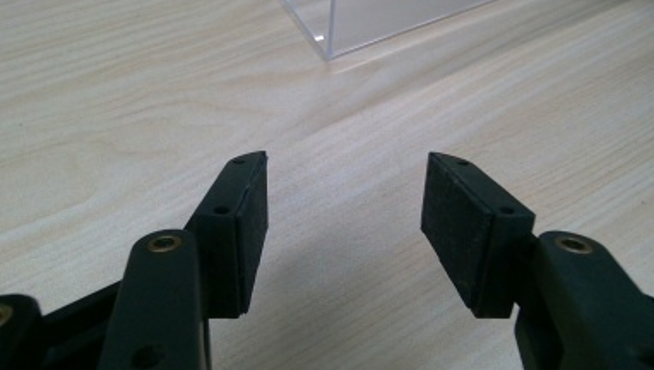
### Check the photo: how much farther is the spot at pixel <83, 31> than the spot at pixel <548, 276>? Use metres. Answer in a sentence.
Subtracting the depth of the spot at pixel <548, 276> from that of the spot at pixel <83, 31> gives 0.106 meters.

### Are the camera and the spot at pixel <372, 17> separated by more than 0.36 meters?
No.

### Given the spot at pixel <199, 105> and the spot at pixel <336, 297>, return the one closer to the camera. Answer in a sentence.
In the depth comparison of the spot at pixel <199, 105> and the spot at pixel <336, 297>, the closer one is the spot at pixel <336, 297>.

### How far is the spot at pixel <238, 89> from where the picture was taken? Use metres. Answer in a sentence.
The distance between the camera and the spot at pixel <238, 89> comes out to 0.159 meters.

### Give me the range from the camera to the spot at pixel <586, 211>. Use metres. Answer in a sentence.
The camera is separated from the spot at pixel <586, 211> by 0.139 meters.

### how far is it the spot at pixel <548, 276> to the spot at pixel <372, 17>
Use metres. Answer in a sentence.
The Euclidean distance from the spot at pixel <548, 276> to the spot at pixel <372, 17> measures 0.130 meters.

